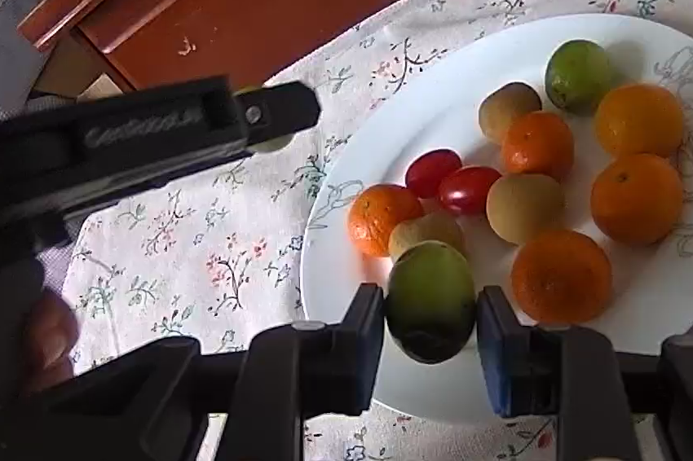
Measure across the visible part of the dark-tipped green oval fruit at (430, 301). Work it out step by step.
Physical span ≈ 3.0 cm
Opposite edges: (430, 240), (430, 363)
Span in pixels = 363 − 240 = 123 px
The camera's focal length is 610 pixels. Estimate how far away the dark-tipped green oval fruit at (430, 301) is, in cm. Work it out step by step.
Depth = focal length × physical span ÷ span in pixels = 610 × 3.0 ÷ 123 = 14.9 cm
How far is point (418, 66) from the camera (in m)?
0.353
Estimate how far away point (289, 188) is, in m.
0.345
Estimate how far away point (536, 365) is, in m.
0.096
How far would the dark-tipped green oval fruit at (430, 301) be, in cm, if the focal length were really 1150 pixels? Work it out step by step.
Depth = focal length × physical span ÷ span in pixels = 1150 × 3.0 ÷ 123 = 28.0 cm
